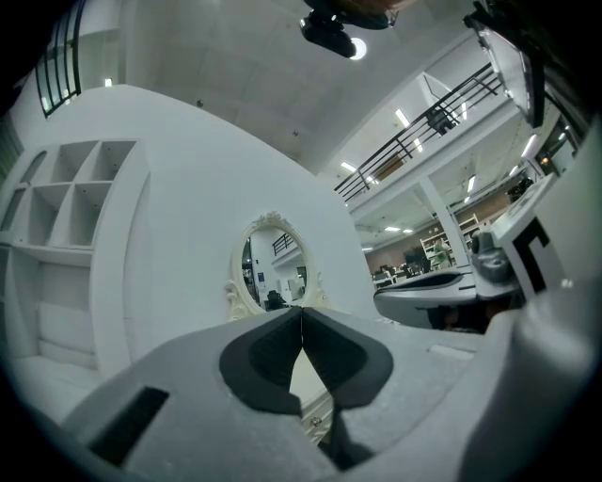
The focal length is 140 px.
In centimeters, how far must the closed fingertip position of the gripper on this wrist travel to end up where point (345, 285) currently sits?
113.7

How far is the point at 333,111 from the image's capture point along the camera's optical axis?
3.545 meters

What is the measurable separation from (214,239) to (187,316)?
43.1 cm

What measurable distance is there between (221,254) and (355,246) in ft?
4.145

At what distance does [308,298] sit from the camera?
87.6 cm

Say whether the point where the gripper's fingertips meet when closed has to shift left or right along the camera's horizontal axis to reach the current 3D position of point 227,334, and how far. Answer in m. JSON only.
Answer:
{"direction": "left", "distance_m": 0.050}

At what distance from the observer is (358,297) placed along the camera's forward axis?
3.817 feet

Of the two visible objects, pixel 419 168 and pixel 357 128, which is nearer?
pixel 419 168

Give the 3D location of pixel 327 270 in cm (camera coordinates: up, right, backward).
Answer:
(-25.7, 20.7, -109.7)

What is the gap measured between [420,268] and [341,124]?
5908 millimetres

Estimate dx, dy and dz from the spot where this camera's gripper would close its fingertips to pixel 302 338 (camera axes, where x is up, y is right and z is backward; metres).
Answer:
(-0.027, -0.007, 0.011)

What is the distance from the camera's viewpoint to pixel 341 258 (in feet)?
4.115

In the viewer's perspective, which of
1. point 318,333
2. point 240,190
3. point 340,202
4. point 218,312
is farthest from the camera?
point 340,202

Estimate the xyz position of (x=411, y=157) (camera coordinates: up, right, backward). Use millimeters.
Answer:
(1809, 2454, -2441)

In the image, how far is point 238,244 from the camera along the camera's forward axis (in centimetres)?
78.3

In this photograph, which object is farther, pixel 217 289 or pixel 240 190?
pixel 240 190

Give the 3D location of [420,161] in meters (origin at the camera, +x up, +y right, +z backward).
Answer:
(1.534, 2.370, -2.113)

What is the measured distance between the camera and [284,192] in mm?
1201

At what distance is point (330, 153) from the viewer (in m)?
4.673

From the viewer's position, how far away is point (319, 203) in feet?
4.665

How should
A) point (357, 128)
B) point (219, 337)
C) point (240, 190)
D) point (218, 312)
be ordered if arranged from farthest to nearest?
1. point (357, 128)
2. point (240, 190)
3. point (218, 312)
4. point (219, 337)

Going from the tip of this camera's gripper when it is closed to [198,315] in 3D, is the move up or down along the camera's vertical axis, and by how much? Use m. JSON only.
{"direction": "down", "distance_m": 0.324}

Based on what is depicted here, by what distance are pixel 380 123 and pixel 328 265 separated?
5276mm

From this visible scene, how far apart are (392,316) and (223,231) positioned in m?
0.876

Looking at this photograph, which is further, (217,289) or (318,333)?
(217,289)

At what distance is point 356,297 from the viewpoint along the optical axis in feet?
3.757

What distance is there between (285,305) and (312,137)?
546.6 centimetres
